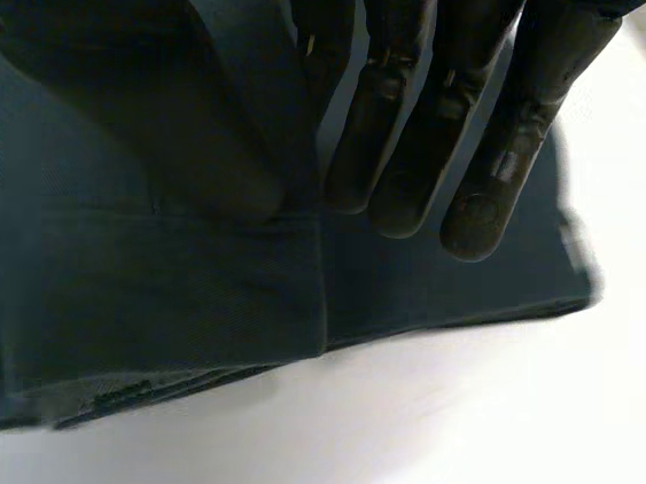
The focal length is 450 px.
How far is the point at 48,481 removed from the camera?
150mm

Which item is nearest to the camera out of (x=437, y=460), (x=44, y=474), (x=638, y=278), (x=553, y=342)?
(x=44, y=474)

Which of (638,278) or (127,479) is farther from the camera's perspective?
(638,278)

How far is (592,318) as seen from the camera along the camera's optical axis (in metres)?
0.29

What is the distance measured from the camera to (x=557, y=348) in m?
0.26

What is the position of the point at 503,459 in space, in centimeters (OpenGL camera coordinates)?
(8.7, -10.5, -21.3)

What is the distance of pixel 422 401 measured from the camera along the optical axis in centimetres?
20.4

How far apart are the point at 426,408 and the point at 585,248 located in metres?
0.19

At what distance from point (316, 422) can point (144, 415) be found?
6.6cm

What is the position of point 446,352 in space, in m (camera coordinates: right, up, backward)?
(0.061, -0.055, -0.221)

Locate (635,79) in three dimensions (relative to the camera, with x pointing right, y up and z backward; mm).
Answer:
(364, 189, -517)

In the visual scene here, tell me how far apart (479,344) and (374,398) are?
0.234 feet

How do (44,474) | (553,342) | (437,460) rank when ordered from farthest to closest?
(553,342), (437,460), (44,474)

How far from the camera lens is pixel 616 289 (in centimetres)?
31.3

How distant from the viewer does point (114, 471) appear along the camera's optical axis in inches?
6.12

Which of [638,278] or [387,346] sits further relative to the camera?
[638,278]

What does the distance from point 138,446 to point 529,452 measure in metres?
0.18

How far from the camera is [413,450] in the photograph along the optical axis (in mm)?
193

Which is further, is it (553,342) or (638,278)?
(638,278)

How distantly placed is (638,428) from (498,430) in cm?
11.5

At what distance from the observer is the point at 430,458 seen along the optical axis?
0.639ft

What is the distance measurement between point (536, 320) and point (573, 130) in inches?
8.50

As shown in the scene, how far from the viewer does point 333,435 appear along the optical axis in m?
0.18
